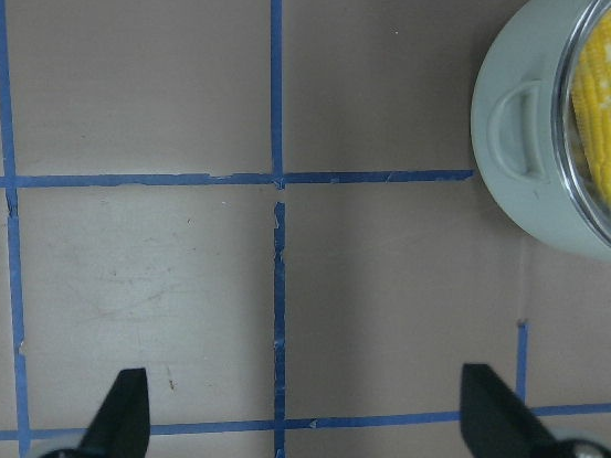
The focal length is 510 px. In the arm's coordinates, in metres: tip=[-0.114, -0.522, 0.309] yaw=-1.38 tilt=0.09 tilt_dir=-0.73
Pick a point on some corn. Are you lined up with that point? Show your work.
Corn: pixel (592, 74)
Where the gripper would land: (251, 237)
Gap right in the picture ~ 0.262 m
Gap up in the picture ~ 0.134 m
Picture right, in the arm's axes = (cos(yaw), sin(yaw)) = (cos(-1.38), sin(-1.38)) = (0.190, -0.982)
Picture up, in the arm's axes = (-sin(yaw), cos(yaw)) = (0.982, 0.190)
Move = gap right * picture right + gap up * picture up = 0.262 * (0.190, -0.982) + 0.134 * (0.982, 0.190) = (0.181, -0.232) m
New position = tip + move = (-0.114, -0.522) + (0.181, -0.232) = (0.067, -0.754) m
Distance to move = sqrt(0.181**2 + (-0.232)**2) = 0.294 m
Lined up (within 0.02 m)? 0.294 >= 0.02, so no
